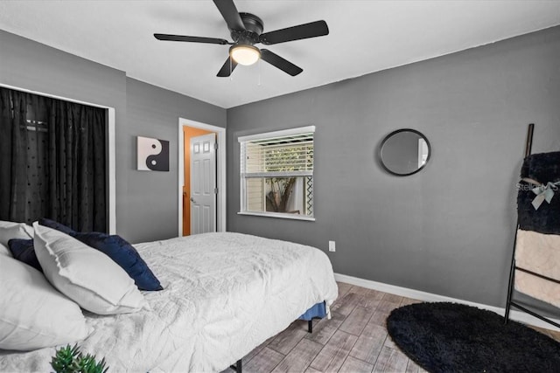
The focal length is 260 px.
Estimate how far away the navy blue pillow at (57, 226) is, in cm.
160.4
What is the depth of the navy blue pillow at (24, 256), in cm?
119.7
